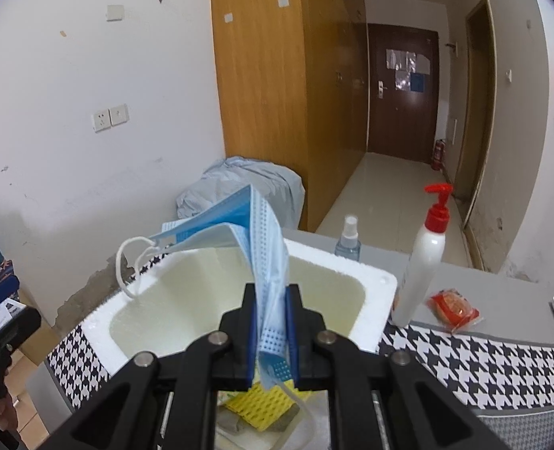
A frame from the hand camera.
Prompt: How far into the scene is pixel (x=329, y=129), counting from the camera?
Response: 1.63 m

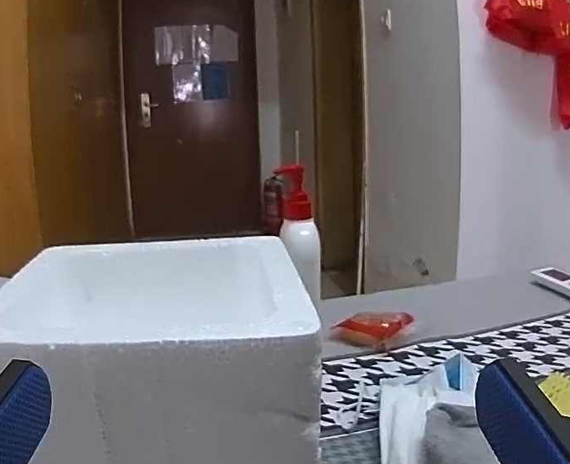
Prompt: How far into the scene is pixel (x=462, y=415), counting from the camera?
Response: 0.33 m

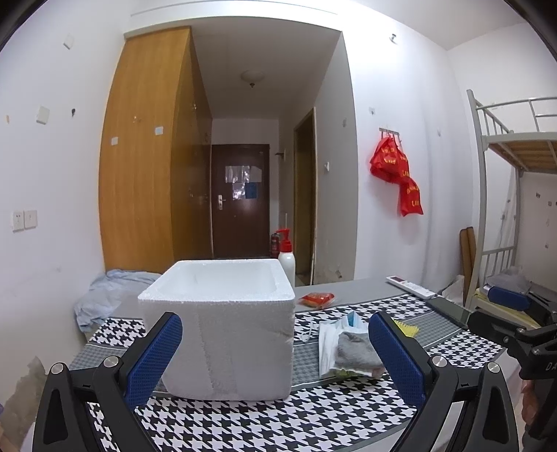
Prompt: How far into the scene is pixel (x=247, y=66), counting from the camera?
Response: 2.09 m

